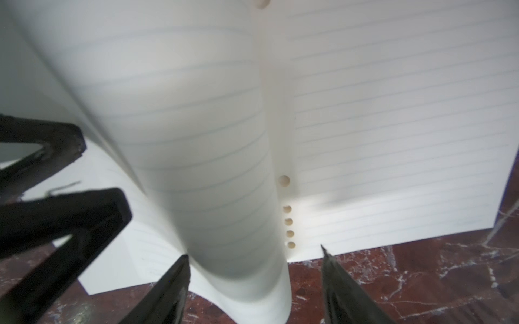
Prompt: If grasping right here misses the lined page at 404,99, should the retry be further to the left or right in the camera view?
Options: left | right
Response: right

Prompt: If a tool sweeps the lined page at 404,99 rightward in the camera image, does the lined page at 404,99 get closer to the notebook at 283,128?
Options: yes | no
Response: no

